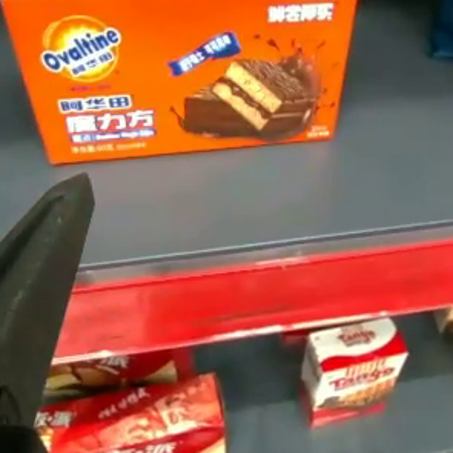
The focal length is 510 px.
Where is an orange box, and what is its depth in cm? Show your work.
Location: (181, 54)
Endpoints: (20, 66), (347, 50)
Apparent size = √((347 - 20)² + (66 - 50)²) = 327 px
Physical size ≈ 17.9 cm
Distance from the camera = focal length × physical size / apparent size = 510 × 17.9 / 327 = 27.9 cm
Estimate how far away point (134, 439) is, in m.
0.494
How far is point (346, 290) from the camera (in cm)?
27.2
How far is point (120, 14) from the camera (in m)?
0.258
